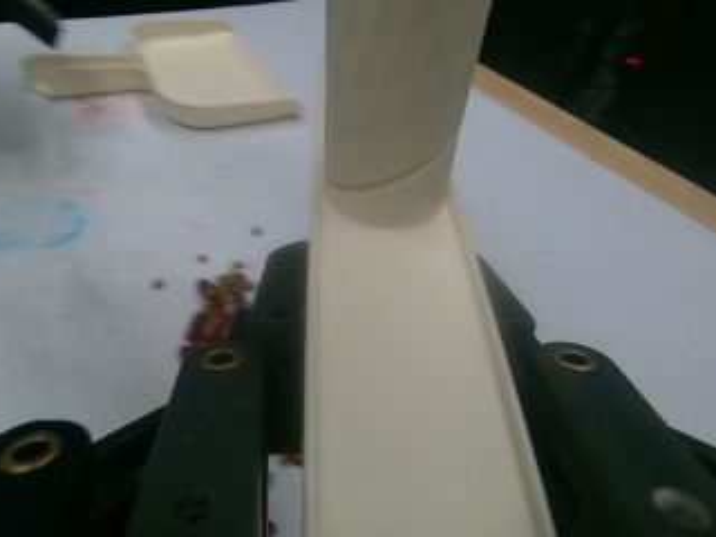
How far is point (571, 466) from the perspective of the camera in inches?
2.33

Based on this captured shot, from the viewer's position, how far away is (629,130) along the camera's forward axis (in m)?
1.729

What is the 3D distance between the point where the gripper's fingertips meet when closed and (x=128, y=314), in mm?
156

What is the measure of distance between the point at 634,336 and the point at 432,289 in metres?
0.228

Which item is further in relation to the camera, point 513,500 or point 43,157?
point 43,157

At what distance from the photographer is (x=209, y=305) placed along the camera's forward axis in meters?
0.233

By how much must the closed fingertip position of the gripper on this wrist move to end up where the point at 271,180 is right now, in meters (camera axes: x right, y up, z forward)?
(-0.059, 0.064, 0.202)

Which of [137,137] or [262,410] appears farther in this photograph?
[137,137]

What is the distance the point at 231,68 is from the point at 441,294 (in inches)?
15.68

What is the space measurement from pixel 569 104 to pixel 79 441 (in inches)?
76.52

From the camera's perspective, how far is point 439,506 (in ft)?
0.202

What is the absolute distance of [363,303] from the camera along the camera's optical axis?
83 mm

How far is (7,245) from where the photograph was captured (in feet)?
0.788

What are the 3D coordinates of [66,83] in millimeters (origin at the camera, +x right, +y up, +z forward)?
(-215, 136, 343)

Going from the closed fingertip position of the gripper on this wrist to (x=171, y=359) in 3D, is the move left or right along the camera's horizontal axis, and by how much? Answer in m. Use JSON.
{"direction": "left", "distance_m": 0.085}

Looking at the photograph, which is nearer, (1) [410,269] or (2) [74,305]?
(1) [410,269]

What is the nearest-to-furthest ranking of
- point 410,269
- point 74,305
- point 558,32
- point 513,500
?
point 513,500 → point 410,269 → point 74,305 → point 558,32

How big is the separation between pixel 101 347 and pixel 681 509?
214 mm

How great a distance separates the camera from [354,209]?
95 mm

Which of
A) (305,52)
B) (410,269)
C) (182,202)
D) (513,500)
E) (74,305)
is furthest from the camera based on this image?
(305,52)

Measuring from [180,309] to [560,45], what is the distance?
67.21 inches

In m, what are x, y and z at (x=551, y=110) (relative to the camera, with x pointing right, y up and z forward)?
(0.189, 0.155, 0.486)

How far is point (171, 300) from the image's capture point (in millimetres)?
232

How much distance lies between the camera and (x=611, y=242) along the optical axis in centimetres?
32.4

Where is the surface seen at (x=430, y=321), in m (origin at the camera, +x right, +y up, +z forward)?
(0.012, -0.009, 0.081)

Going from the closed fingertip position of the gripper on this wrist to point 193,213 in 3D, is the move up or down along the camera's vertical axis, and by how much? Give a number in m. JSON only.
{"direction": "up", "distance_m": 0.039}

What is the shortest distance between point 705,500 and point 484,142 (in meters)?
0.374
